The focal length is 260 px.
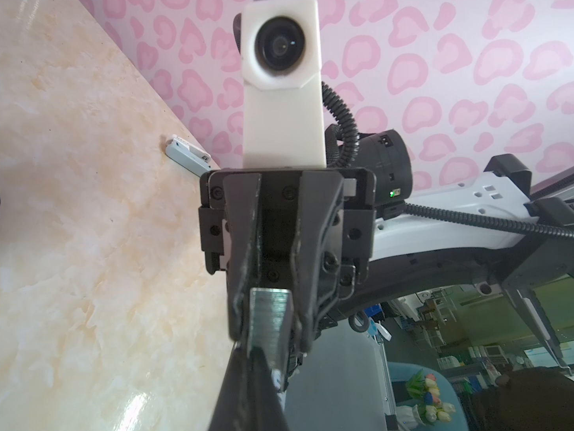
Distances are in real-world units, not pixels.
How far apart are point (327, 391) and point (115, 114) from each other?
0.647m

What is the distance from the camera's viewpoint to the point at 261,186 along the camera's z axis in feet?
0.426

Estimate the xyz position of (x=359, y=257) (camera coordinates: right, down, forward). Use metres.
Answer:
(0.041, 0.023, 0.166)

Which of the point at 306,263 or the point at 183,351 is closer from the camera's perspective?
the point at 306,263

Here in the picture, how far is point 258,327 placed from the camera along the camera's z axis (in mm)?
86

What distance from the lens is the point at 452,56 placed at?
54.5 cm

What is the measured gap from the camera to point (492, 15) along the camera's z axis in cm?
51.0

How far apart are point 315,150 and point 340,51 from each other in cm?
49.8

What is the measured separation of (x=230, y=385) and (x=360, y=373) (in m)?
0.751

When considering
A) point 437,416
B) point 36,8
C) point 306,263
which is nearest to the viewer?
point 306,263

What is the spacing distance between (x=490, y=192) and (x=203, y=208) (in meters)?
0.287

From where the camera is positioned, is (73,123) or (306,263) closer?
(306,263)

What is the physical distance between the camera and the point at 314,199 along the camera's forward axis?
12.0 cm

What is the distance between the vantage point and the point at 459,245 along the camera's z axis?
0.285 m

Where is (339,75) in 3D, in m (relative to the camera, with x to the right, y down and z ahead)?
(0.105, -0.273, 0.573)

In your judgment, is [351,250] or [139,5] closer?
[351,250]

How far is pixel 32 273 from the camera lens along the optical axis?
0.236m

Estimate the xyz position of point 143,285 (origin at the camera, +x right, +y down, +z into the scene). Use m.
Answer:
(-0.195, 0.089, 0.333)

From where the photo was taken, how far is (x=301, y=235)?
0.102 meters

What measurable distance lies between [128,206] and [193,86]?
1.188ft

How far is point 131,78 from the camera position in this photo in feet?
1.637

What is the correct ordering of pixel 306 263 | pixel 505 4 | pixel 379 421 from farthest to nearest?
pixel 379 421, pixel 505 4, pixel 306 263

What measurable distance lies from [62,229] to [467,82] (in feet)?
2.348
